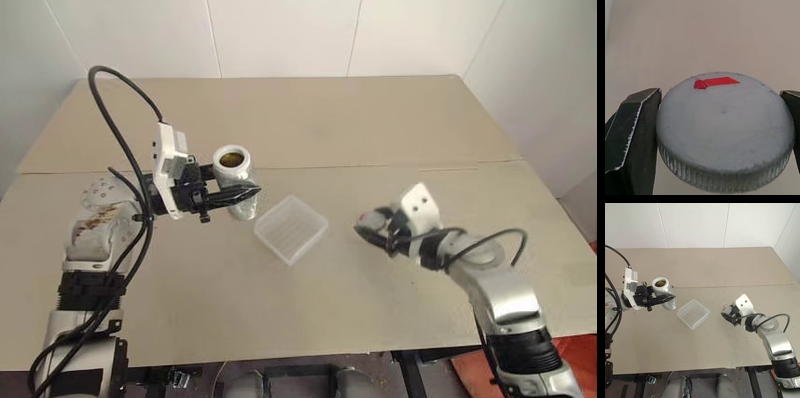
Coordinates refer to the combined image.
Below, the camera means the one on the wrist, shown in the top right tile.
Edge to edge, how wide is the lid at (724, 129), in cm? 4.3cm
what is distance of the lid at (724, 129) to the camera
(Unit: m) 0.080m
